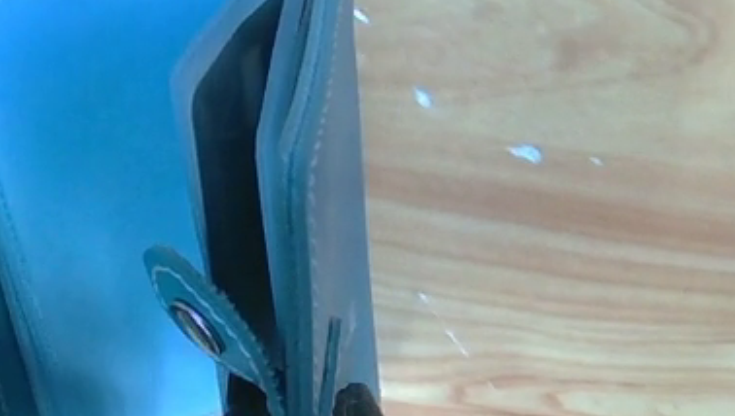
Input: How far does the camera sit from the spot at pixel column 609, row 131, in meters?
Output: 0.183m.
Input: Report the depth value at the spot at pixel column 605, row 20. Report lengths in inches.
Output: 6.8in.
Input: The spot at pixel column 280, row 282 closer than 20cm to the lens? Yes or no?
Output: Yes.
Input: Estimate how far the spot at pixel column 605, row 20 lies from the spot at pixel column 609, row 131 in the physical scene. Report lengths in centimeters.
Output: 2.4cm.
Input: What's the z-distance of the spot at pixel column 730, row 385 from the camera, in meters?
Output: 0.214m.
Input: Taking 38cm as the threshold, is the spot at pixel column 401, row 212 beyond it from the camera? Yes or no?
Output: No.
